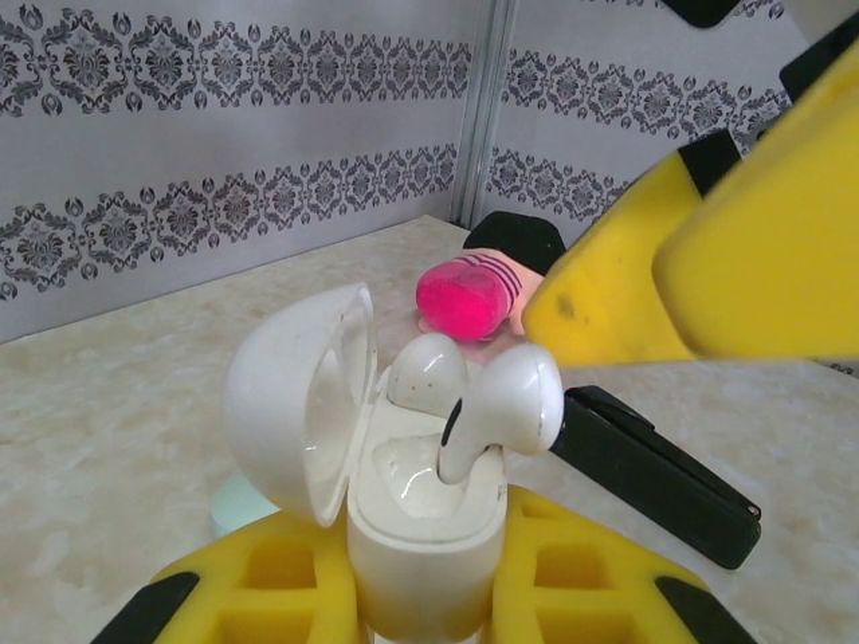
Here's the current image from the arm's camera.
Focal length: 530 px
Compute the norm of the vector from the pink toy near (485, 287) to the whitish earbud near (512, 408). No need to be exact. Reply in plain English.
Approximately 40 centimetres.
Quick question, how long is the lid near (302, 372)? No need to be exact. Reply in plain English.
around 3 centimetres
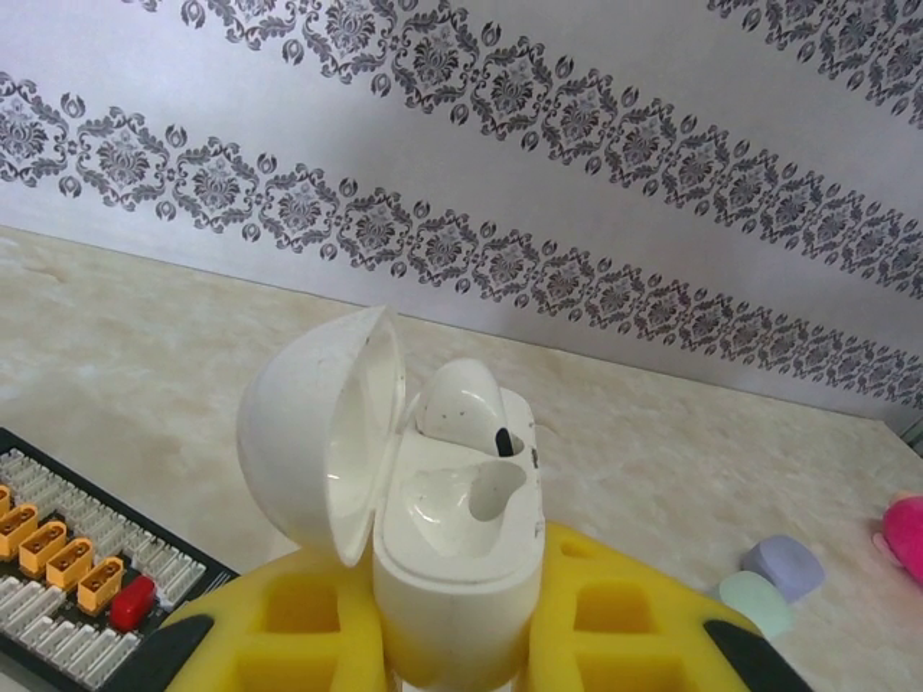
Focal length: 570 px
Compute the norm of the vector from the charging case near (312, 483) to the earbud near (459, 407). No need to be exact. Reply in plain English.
Approximately 3 centimetres.
